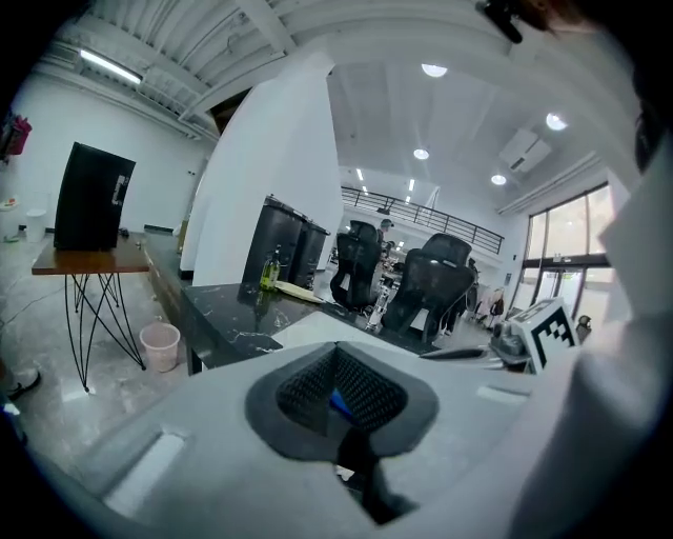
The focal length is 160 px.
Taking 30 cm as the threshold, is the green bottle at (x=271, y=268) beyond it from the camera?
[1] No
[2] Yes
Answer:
2
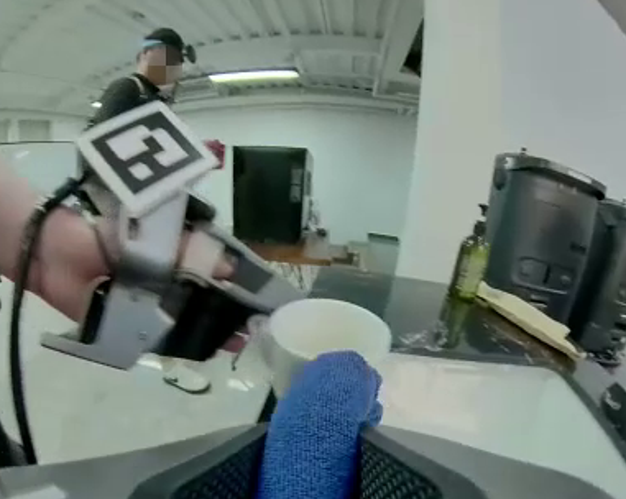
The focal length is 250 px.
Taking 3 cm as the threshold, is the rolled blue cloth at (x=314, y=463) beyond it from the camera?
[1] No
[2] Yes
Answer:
2
